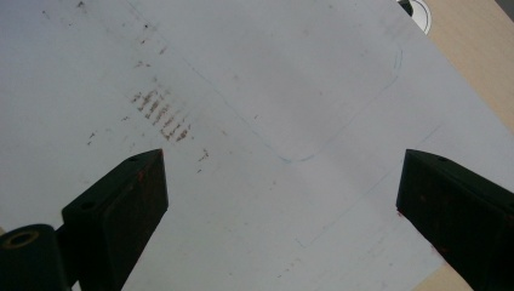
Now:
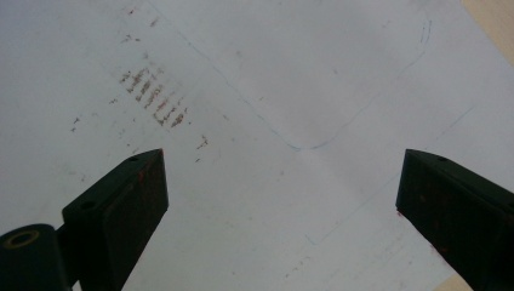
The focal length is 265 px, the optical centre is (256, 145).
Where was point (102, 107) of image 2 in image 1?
[115, 123]
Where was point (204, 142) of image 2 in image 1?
[205, 155]
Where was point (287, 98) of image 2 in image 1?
[279, 116]
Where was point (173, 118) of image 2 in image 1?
[178, 133]
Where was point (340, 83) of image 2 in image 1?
[324, 103]
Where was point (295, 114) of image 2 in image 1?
[285, 130]
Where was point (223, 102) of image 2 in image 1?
[222, 119]
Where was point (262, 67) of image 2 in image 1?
[256, 89]
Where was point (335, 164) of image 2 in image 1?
[321, 174]
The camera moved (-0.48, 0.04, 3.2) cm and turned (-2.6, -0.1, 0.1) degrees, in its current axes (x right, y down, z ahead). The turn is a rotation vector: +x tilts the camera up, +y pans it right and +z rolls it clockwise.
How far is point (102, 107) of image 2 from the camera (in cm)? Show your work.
Match in image 1: (115, 123)
Lens distortion: small
Without the rotation = (115, 123) rotated by (2.6, 0.1, -0.1) degrees = (115, 111)
Shift in x = 115 - 102 = 13 px
Pixels from centre = 115 - 256 = -141 px
Depth = (focal length * move right - pixels from centre * move ahead) / shift = (265 * (-0.48) - (-141) * 3.2) / 13 = (-127.2 - (-451.2)) / 13 = 324 / 13 = 24.9 cm
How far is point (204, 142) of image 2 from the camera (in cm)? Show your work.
Match in image 1: (205, 155)
Lens distortion: small
Without the rotation = (205, 155) rotated by (2.6, 0.1, -0.1) degrees = (206, 143)
Shift in x = 206 - 204 = 2 px, too small to triangulate
Depth by eye: about 25.1 cm
